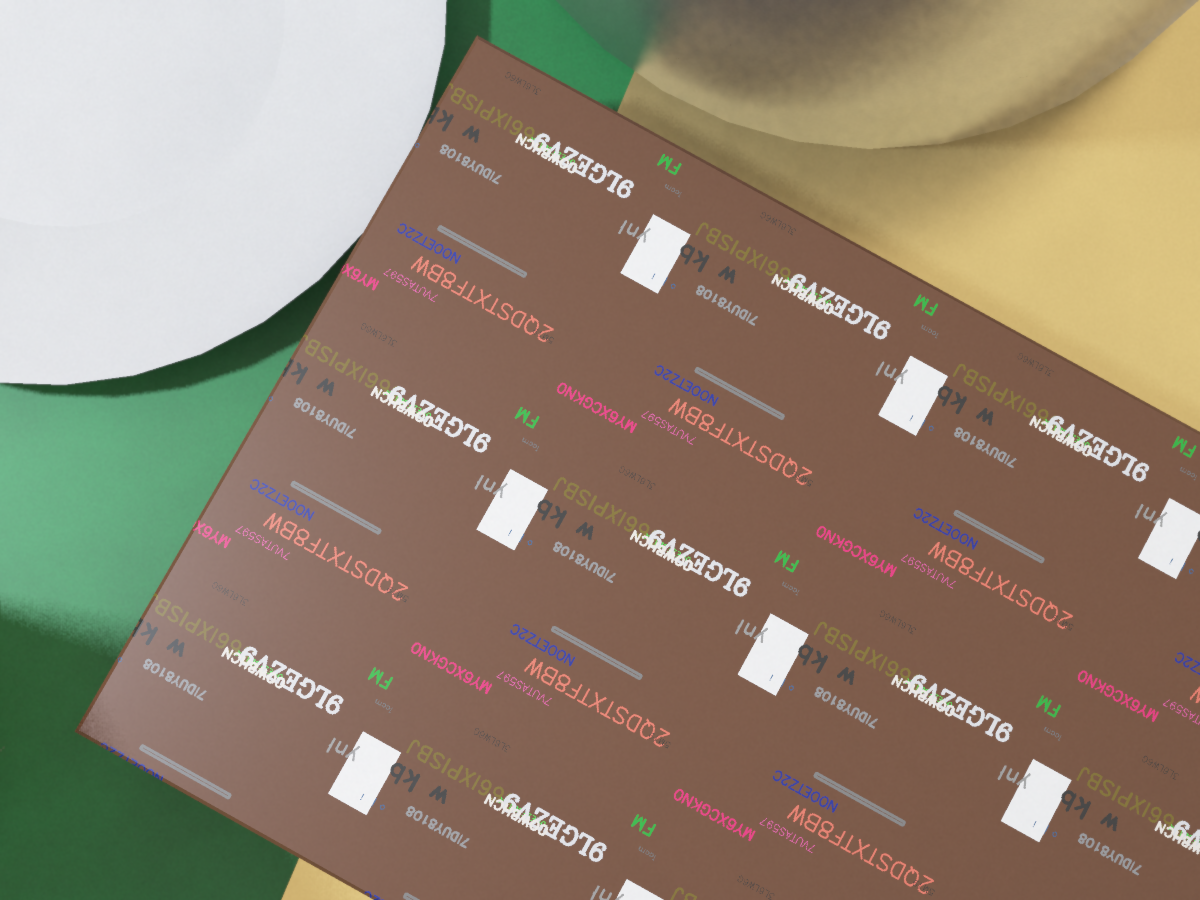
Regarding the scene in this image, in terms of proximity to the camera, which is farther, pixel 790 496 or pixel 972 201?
pixel 972 201

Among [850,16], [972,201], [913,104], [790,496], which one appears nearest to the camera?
[850,16]

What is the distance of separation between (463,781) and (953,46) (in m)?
0.170

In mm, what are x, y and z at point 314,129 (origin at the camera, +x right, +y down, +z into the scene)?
(-65, -73, 440)

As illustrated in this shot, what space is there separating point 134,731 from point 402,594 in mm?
58

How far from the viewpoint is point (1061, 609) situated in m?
0.382

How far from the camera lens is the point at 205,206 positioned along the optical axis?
0.441 meters

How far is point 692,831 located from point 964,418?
0.098m

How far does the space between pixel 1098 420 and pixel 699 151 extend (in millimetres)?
119

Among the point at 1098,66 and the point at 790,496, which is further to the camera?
the point at 1098,66

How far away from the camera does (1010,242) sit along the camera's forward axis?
451 mm

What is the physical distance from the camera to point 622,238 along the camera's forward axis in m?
0.387

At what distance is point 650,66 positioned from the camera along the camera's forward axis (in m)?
0.440

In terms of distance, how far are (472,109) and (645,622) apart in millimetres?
109

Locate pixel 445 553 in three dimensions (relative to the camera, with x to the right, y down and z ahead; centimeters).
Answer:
(-3.0, 2.0, 38.0)

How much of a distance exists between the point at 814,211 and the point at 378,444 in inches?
5.06

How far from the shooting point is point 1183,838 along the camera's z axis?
0.378 m

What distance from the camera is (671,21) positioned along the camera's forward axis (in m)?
0.399

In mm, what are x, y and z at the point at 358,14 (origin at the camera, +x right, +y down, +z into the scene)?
(-55, -100, 441)

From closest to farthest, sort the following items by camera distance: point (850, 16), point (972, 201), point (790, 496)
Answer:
point (850, 16), point (790, 496), point (972, 201)

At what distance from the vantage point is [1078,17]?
0.358 metres

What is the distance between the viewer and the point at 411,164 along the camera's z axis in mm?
387
